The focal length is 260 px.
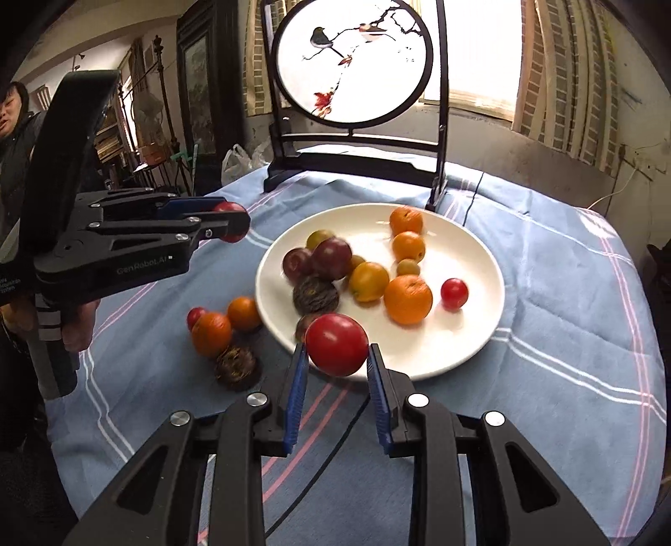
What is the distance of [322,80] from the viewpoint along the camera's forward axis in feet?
1.174

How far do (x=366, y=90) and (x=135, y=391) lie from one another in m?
0.534

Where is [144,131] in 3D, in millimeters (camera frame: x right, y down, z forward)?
(-2023, -1615, 1763)

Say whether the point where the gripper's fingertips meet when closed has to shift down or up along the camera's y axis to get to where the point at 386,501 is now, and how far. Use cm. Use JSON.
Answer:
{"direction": "down", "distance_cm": 10.8}

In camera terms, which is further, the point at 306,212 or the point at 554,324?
the point at 306,212

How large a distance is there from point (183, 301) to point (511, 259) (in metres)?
0.433

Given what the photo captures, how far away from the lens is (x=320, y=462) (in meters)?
0.153

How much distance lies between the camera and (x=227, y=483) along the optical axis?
0.042m

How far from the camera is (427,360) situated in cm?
19.3

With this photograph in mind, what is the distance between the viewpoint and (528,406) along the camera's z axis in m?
0.157

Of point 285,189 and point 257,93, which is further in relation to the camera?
point 257,93

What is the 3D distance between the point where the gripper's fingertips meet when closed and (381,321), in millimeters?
114

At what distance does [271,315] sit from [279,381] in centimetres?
13.6

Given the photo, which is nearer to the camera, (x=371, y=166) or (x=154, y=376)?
(x=154, y=376)

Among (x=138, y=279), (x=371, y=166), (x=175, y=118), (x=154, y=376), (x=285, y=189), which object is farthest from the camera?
(x=175, y=118)

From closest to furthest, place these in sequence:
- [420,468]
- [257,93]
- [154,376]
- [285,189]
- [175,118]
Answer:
[420,468], [154,376], [285,189], [257,93], [175,118]

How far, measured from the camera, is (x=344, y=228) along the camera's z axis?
1.111ft

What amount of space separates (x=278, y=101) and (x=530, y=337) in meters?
0.586

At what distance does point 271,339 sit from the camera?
23.7cm

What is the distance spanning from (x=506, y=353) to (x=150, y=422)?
1.103 feet

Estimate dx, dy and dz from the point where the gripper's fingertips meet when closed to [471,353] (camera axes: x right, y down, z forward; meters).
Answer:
(0.098, 0.013, 0.040)

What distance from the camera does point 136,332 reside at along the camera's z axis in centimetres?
24.1

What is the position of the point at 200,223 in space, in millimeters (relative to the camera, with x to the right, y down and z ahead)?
(-80, -37, 133)

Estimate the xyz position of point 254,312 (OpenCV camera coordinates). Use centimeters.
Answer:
(-7.8, 2.5, 23.4)

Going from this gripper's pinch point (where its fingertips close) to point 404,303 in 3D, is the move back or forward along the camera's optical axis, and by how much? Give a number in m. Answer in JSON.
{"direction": "forward", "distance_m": 0.084}

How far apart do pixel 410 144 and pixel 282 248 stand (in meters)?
0.277

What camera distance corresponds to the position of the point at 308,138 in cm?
45.7
